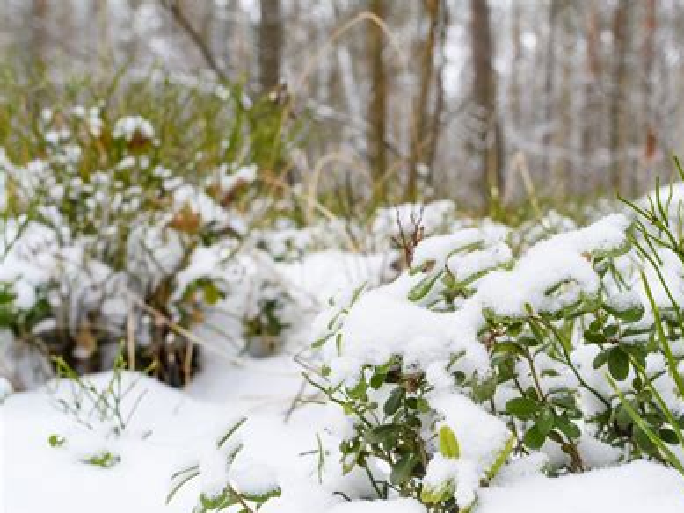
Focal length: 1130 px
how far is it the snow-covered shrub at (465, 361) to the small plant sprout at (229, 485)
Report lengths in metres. 0.147 metres
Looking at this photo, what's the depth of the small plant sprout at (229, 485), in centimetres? 59.1 centimetres
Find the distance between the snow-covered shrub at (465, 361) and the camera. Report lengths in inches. 25.0 inches
